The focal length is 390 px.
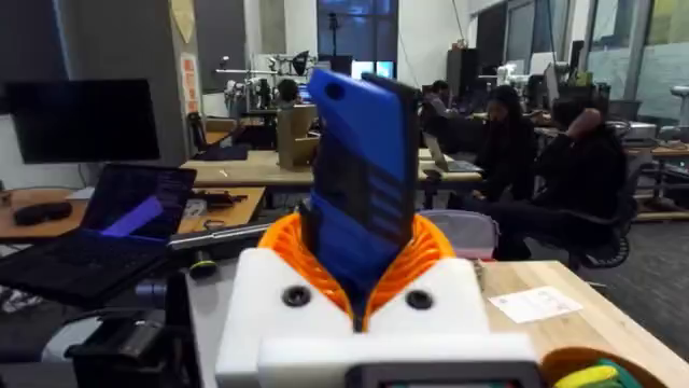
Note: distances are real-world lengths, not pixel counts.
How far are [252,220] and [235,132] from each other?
2.153 m

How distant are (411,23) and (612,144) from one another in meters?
5.086

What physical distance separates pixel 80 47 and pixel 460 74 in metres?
5.109

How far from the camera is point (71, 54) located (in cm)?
241.7

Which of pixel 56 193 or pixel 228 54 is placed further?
pixel 228 54

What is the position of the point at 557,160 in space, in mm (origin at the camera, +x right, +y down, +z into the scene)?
(998, -137, 1894)

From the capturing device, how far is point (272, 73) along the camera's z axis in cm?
483.5

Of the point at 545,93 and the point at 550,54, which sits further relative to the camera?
the point at 550,54

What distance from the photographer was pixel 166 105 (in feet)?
8.409

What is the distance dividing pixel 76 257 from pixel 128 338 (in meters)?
0.686

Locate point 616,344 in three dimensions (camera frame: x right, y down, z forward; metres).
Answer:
(0.455, 0.266, 0.671)

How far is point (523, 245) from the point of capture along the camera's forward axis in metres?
1.989

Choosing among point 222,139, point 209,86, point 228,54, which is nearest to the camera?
point 222,139

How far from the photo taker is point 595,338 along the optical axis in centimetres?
68.7

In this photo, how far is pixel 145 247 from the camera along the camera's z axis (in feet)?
2.975

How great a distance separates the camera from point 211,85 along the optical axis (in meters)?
4.252

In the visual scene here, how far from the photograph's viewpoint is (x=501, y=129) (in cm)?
241.9

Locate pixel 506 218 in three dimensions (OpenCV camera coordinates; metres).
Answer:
(0.761, 0.144, 1.911)

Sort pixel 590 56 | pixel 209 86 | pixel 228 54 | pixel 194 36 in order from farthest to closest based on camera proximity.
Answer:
1. pixel 590 56
2. pixel 228 54
3. pixel 209 86
4. pixel 194 36

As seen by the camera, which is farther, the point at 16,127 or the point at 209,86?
the point at 209,86

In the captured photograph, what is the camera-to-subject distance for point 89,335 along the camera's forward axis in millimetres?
345

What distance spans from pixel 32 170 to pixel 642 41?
5.992 meters

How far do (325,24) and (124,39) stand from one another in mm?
4070
